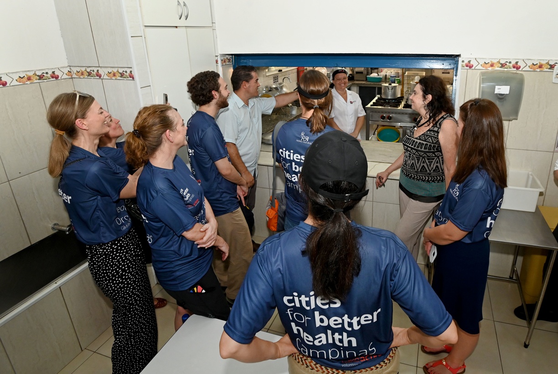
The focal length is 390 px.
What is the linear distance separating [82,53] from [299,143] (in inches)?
60.2

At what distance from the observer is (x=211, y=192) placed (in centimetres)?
239

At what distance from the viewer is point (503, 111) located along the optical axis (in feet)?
8.02

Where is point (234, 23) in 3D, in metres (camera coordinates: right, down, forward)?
(-0.33, -1.21, 2.90)

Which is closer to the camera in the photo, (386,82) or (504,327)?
(504,327)

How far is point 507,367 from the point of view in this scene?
210 centimetres

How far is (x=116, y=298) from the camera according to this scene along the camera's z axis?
1.89 metres

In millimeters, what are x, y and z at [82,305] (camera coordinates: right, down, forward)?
(-1164, 706, 2322)

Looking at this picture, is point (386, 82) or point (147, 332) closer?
point (147, 332)

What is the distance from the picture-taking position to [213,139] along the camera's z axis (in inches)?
87.2

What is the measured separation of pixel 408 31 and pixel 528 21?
66 cm

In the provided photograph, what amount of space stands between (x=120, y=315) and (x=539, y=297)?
2.24 metres

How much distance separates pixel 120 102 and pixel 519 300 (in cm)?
289

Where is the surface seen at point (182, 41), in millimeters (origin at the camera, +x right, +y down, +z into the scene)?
(-654, -990, 2656)

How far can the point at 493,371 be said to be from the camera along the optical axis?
2086 mm

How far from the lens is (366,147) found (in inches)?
130

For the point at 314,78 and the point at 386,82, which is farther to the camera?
the point at 386,82

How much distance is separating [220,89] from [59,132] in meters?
0.92

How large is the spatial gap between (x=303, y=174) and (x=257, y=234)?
8.33 feet

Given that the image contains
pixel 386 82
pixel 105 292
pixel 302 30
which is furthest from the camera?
pixel 386 82

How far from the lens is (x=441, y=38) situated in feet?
8.07

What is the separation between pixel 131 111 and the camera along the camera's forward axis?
7.97 ft

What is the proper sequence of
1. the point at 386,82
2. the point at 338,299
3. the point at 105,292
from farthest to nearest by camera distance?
the point at 386,82 → the point at 105,292 → the point at 338,299
